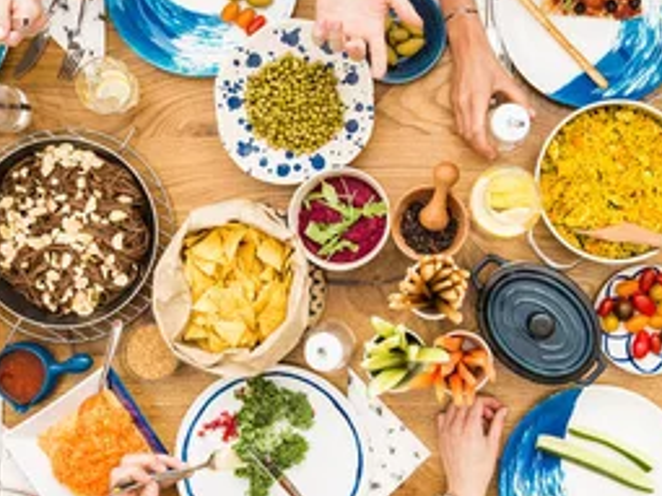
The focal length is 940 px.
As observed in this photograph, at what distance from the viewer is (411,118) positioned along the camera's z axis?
6.84 feet

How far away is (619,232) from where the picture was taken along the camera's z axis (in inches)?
74.0

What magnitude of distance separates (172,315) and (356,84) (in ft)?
2.04

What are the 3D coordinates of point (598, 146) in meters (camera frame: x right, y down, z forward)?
(0.57, -0.22, 1.96)

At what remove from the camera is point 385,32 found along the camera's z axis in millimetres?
2038

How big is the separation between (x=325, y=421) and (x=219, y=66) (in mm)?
808

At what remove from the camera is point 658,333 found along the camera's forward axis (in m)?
1.94

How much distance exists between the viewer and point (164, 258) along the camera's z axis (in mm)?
1933

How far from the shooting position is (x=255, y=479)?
2038 mm

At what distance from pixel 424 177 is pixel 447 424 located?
1.77 feet

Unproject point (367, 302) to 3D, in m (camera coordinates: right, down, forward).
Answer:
(0.08, 0.12, 2.06)

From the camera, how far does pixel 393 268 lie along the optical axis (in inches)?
80.7

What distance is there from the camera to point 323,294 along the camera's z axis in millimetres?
2057

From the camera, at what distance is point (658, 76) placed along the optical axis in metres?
2.00

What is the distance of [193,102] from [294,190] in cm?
30

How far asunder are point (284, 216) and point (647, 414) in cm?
89

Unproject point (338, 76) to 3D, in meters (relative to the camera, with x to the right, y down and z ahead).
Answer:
(0.02, -0.37, 2.05)

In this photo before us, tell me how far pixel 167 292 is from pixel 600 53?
1058 millimetres
